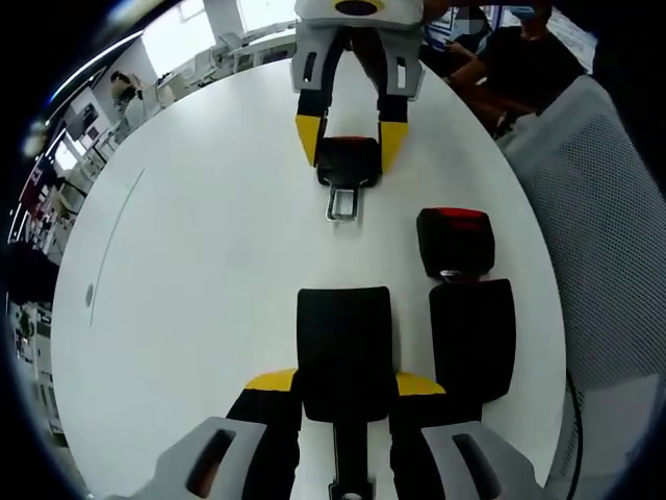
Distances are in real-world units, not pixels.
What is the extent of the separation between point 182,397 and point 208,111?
440 mm

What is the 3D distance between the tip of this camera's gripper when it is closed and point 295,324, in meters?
0.048

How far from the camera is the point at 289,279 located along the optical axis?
0.499ft

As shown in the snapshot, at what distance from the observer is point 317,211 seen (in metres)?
0.171

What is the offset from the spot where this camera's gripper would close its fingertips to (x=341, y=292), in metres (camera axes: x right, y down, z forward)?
(-0.004, -0.044, 0.001)

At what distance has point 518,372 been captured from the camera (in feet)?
0.376

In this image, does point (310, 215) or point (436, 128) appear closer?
point (310, 215)

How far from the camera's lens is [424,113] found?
22.5 cm

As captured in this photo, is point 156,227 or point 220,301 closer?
point 220,301

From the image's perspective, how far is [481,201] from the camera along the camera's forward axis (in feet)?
0.555

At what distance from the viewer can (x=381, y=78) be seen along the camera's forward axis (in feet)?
0.429

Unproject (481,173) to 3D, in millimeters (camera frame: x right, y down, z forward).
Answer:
(141, -94, 182)

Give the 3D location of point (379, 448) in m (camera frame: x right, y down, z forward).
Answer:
(0.023, 0.119, 0.107)

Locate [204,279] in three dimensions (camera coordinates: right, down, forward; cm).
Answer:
(-11.4, 1.2, 15.6)

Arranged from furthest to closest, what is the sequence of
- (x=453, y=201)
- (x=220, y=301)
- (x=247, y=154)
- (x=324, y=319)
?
(x=247, y=154), (x=453, y=201), (x=220, y=301), (x=324, y=319)

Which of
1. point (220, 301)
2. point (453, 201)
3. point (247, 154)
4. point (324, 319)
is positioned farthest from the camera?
point (247, 154)

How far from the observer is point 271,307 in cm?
14.5

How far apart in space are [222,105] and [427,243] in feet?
1.372

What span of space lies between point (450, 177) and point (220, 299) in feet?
0.736

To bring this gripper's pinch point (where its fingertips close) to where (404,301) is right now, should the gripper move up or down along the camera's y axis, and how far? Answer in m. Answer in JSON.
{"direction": "up", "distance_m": 0.034}

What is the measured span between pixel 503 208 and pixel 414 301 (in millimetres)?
131

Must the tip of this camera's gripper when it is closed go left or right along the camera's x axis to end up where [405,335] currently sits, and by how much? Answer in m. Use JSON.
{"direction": "right", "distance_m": 0.036}

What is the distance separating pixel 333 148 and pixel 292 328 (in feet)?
0.493

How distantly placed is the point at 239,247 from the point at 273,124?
0.174 metres

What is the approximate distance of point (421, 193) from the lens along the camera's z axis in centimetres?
17.4

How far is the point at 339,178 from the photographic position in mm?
171
